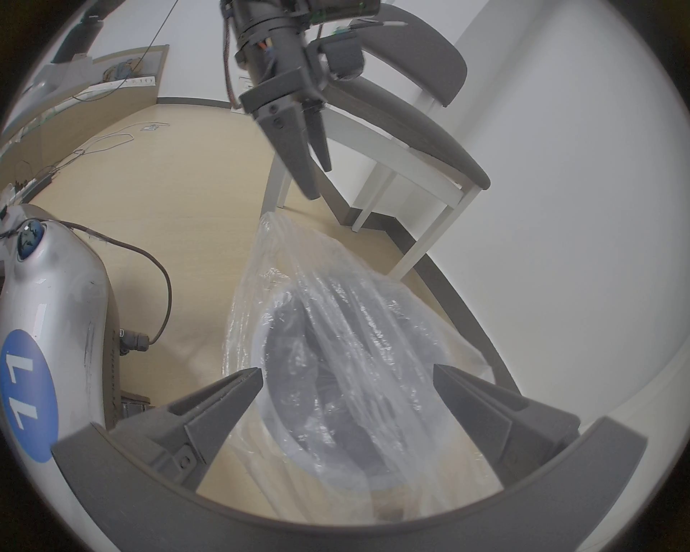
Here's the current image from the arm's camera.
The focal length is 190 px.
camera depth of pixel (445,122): 0.535 m
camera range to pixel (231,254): 0.439 m
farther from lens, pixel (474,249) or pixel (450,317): pixel (450,317)
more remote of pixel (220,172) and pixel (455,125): pixel (220,172)
